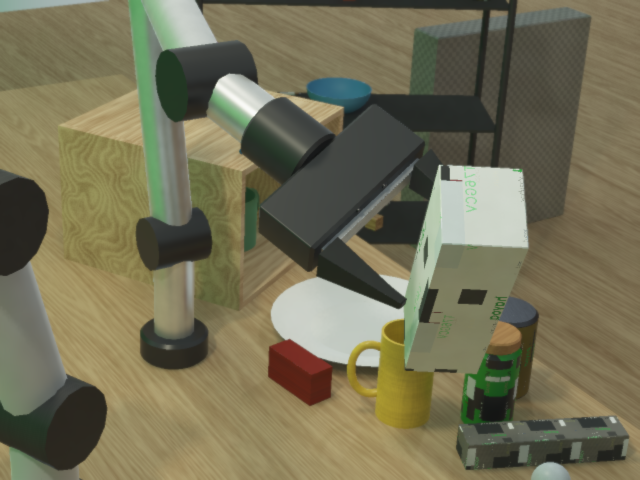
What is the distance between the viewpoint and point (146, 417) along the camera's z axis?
4.763 ft

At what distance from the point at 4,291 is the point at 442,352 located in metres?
0.38

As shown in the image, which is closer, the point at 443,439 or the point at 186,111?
the point at 186,111

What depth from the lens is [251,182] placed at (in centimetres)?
195.7

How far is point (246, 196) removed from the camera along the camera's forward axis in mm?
1859

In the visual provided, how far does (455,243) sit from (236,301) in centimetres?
79.0

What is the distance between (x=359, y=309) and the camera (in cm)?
170.2

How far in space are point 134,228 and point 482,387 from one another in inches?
22.21

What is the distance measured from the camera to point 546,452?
1395 millimetres

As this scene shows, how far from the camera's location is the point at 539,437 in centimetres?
139.2

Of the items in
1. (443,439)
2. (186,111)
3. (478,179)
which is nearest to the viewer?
(478,179)

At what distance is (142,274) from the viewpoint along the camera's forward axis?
1747 mm

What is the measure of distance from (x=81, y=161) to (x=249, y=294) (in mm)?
296

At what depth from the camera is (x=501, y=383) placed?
1.42 meters

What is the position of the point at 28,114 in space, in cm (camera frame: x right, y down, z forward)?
(-54.4, -23.4, 233.2)

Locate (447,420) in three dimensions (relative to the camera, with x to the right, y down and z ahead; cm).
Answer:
(15.1, 21.3, 147.5)

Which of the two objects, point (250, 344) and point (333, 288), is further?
point (333, 288)
